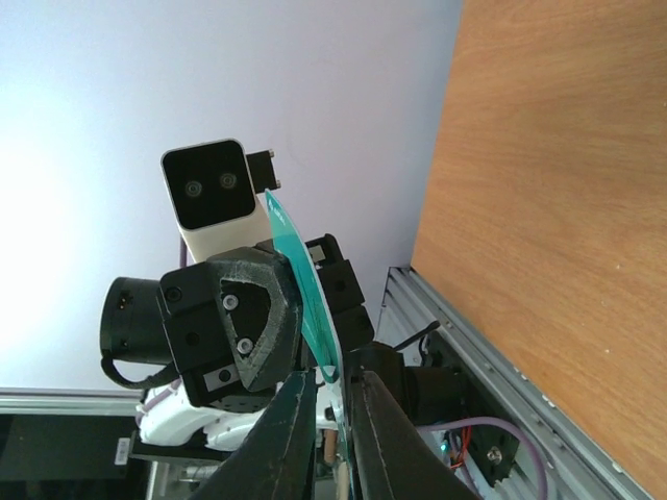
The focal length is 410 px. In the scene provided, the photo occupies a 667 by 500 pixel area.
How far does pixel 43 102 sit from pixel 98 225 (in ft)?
0.619

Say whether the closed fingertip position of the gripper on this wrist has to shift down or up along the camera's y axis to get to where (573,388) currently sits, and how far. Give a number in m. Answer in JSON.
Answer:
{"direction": "down", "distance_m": 0.077}

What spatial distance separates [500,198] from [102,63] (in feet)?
1.844

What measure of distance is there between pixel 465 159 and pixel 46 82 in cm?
58.5

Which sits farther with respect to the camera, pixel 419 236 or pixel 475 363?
pixel 419 236

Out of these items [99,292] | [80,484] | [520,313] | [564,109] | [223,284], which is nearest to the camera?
[223,284]

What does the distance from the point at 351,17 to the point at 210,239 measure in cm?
52.7

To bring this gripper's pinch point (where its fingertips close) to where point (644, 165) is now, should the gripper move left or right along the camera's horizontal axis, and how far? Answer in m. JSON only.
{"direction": "right", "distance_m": 0.213}

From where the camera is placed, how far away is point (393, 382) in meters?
0.419

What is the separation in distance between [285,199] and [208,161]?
1.565 ft

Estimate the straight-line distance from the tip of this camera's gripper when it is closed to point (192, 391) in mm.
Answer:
128

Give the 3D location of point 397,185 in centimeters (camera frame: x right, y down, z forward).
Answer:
(11.5, -10.4, 70.1)

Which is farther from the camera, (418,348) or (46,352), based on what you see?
(46,352)

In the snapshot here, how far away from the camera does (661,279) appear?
0.257 metres

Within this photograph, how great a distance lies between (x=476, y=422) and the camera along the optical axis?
0.403 m

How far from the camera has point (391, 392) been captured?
416 mm

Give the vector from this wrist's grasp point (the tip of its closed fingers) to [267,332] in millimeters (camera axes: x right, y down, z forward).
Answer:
(-25, -1, 62)

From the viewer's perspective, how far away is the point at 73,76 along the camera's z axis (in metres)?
0.572

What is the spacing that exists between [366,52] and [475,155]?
0.259m

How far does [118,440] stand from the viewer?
2.606 ft

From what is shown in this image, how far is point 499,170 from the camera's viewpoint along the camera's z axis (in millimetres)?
446

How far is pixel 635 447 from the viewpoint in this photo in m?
0.265

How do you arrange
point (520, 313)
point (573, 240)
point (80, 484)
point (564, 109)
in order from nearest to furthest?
point (573, 240), point (564, 109), point (520, 313), point (80, 484)

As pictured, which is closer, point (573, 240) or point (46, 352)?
point (573, 240)

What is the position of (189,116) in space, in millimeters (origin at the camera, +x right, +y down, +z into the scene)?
(-213, -198, 615)

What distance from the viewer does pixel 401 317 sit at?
26.74 inches

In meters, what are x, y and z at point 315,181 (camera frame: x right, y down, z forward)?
(-0.025, -0.108, 0.680)
